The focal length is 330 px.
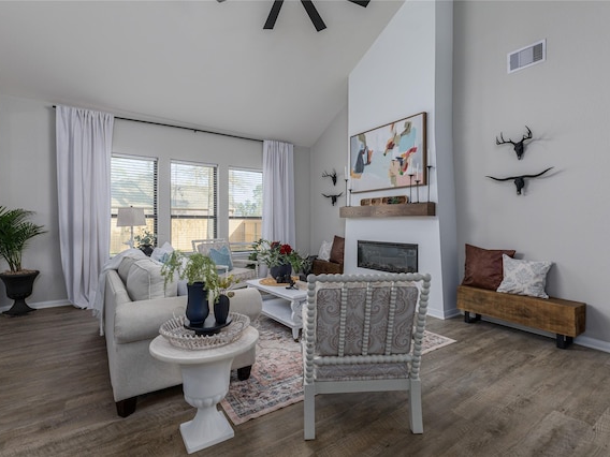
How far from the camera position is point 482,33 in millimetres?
3858

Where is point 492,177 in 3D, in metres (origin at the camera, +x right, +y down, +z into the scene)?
(2.20, -0.60, 3.73)

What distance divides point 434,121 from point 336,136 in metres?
2.55

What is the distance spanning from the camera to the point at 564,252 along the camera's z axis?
3.16 meters

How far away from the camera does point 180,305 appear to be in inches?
83.7

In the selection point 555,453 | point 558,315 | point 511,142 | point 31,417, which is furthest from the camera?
point 511,142

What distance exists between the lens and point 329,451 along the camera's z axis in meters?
1.65

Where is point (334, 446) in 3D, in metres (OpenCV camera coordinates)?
(0.16, 1.13, 1.68)

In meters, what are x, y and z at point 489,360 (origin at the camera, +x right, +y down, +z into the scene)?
(1.55, 1.12, 2.68)

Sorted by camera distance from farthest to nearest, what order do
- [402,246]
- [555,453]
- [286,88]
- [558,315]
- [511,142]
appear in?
[286,88], [402,246], [511,142], [558,315], [555,453]

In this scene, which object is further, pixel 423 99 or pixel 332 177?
pixel 332 177

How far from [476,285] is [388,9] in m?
3.76

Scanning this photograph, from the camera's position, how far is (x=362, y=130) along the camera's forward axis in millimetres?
4996

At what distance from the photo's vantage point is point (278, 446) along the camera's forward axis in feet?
5.55

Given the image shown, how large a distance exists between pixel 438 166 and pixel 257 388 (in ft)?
10.5

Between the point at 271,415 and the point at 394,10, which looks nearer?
the point at 271,415

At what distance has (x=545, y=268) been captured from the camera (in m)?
3.16

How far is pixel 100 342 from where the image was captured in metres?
3.25

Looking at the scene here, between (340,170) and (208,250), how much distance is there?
2.79 meters

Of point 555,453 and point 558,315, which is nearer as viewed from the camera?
point 555,453

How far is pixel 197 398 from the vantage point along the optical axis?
1711 millimetres

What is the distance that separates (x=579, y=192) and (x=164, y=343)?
3754mm

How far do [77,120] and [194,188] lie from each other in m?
1.83
